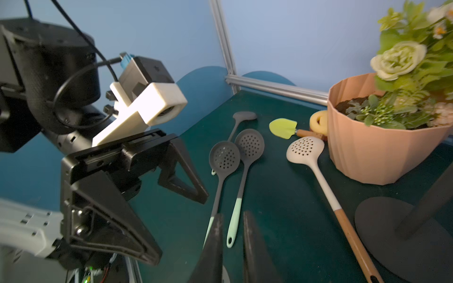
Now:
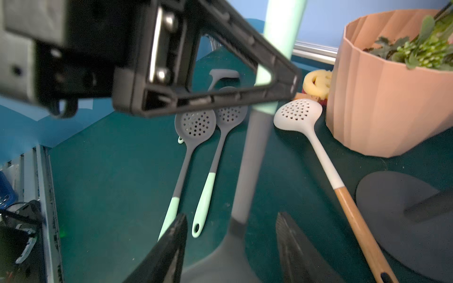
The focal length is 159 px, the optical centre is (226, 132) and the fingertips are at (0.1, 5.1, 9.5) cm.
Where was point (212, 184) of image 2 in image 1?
[240, 207]
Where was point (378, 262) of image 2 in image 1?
[368, 268]
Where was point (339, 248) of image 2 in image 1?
[341, 257]
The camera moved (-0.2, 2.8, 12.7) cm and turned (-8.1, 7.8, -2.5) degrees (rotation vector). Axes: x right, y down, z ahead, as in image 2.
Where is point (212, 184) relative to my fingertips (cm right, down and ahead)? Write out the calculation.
Same point in image 1: (240, 207)
Lens distortion: small
Corrected for the turn = (240, 207) rotated by (8.1, -7.8, 2.5) degrees = (215, 181)
Disparity in x = 215 - 212 = 3 px, too small to triangulate
Depth ~ 31.5 cm
Right of the camera ~ -2.8 cm
Down from the camera ~ 9.6 cm
From the fingertips = (right, down, depth) - fingertips = (-2.8, 9.6, 31.5) - (0.1, 5.1, 9.5) = (-2.9, 4.5, 22.0) cm
Between the fingers? no
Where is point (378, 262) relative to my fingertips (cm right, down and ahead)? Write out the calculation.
Same point in image 1: (368, 268)
Lens distortion: small
Corrected for the turn = (368, 268) rotated by (8.1, -7.8, 2.5) degrees = (318, 227)
Disparity in x = 318 - 378 = -60 px
Pixels from centre = 318 - 226 = 92 px
Depth = (focal length * move right - pixels from centre * move ahead) / disparity = (159 * (-0.2) - 92 * 12.7) / (-60) = (-31.8 - 1168.4) / (-60) = -1200.2 / (-60) = 20.0 cm
Right of the camera ~ 19.1 cm
Down from the camera ~ 15.3 cm
From the fingertips = (right, down, depth) - fingertips = (19.1, 15.3, 20.0) - (0.1, 5.1, 9.5) = (19.0, 10.2, 10.5) cm
Between the fingers? no
